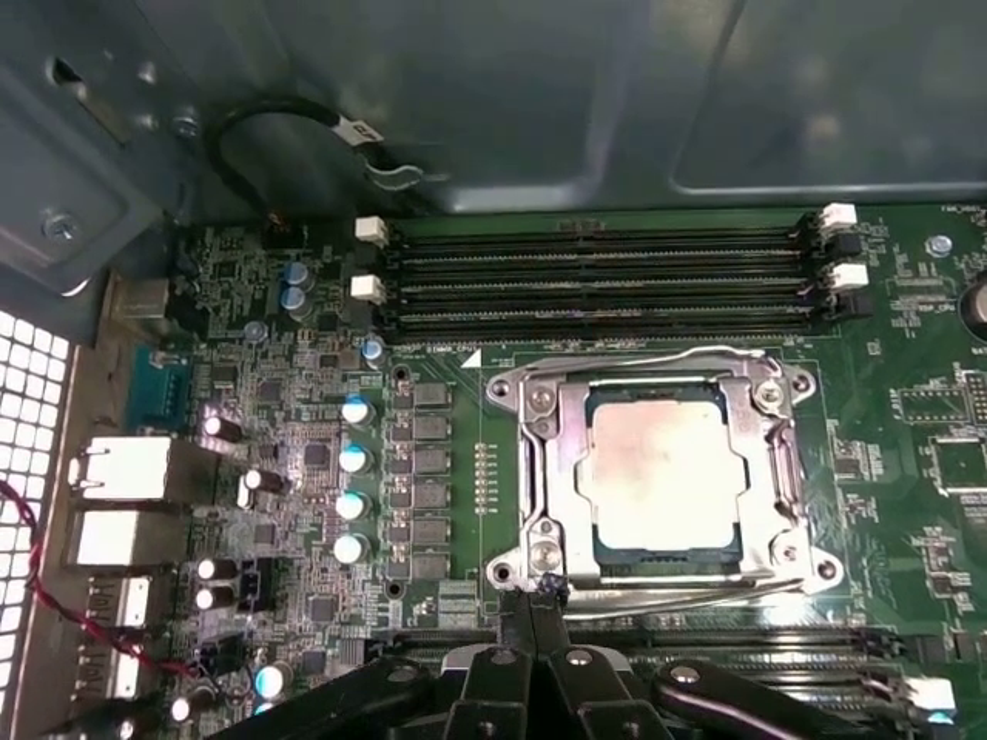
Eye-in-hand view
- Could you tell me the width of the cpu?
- 4.9 cm
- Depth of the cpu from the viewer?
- 18.0 cm
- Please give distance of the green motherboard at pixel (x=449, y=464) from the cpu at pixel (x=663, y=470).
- 6.4 cm
